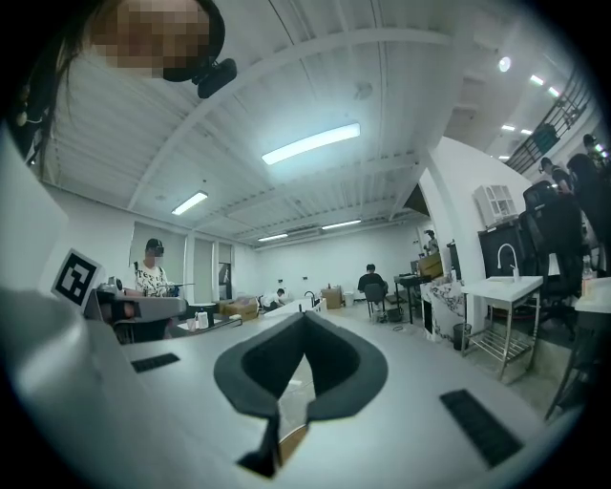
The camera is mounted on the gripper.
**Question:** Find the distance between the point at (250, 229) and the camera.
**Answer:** About 455 centimetres.

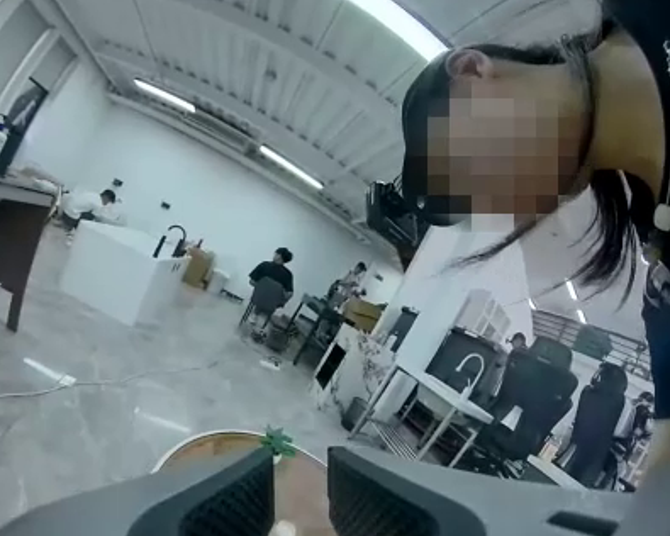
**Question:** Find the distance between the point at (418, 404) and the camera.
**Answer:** About 187 centimetres.

